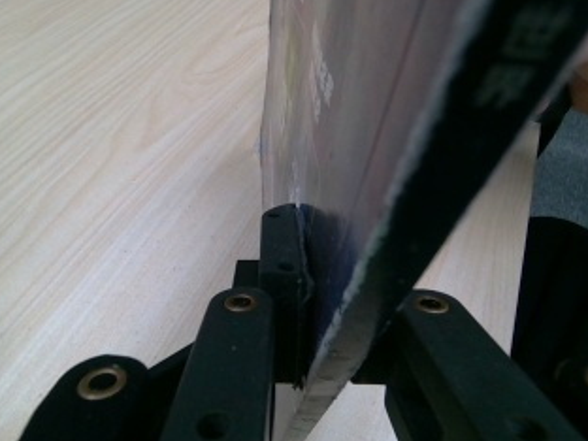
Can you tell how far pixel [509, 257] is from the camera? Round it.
I'd say 24 cm.
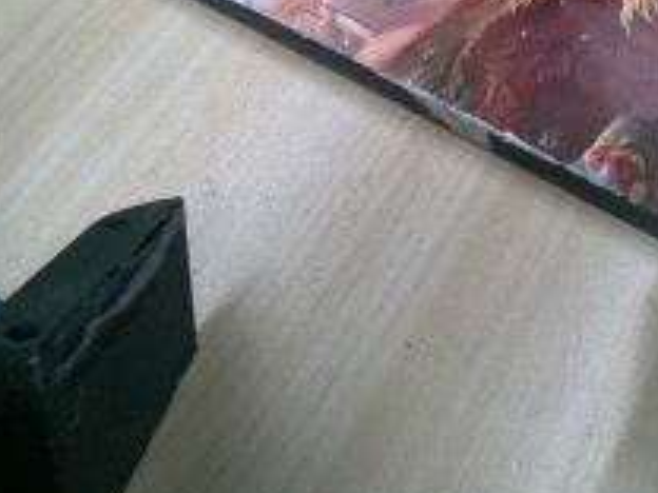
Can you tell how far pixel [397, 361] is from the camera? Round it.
I'd say 10 cm.
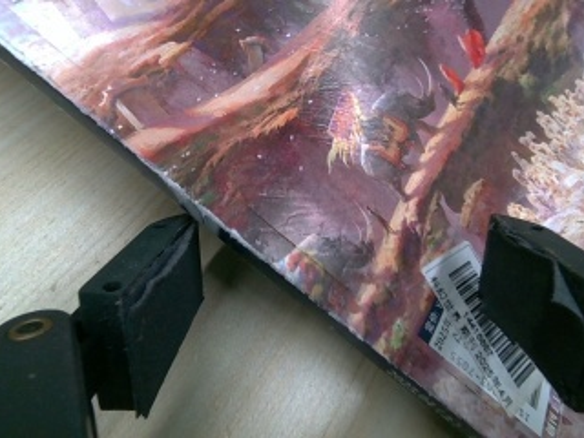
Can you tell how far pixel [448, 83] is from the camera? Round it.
I'd say 10 cm.
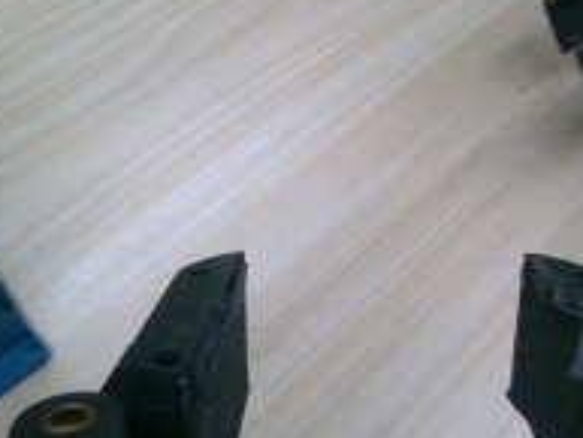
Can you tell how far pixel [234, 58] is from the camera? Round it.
I'd say 26 cm.
